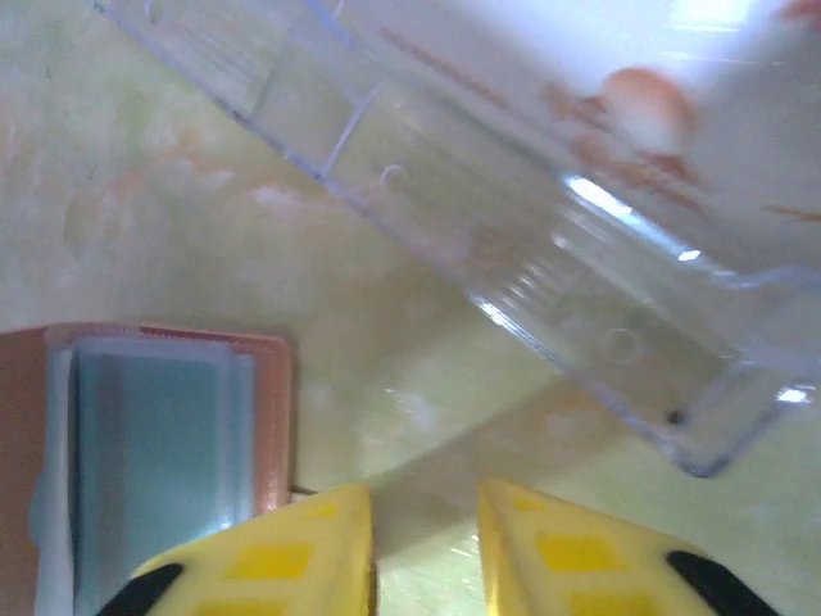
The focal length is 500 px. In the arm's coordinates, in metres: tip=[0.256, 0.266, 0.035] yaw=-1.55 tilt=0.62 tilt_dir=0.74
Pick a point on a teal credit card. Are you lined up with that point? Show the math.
Teal credit card: pixel (154, 436)
Going straight down, the gripper lands at: (465, 469)
Gap right in the image: about -0.091 m
Gap up in the image: about 0.002 m
Image right, in the arm's axes = (cos(yaw), sin(yaw)) = (cos(-1.55), sin(-1.55)) = (0.021, -1.000)
Image up, in the arm's axes = (-sin(yaw), cos(yaw)) = (1.000, 0.021)
Move = gap right * image right + gap up * image up = -0.091 * (0.021, -1.000) + 0.002 * (1.000, 0.021) = (0.000, 0.091) m
Target = tip + move = (0.256, 0.266) + (0.000, 0.091) = (0.256, 0.357) m
Distance to move = sqrt(0.000^2 + 0.091^2) = 0.091 m
Lined up (within 0.02 m)? 0.091 >= 0.02, so no
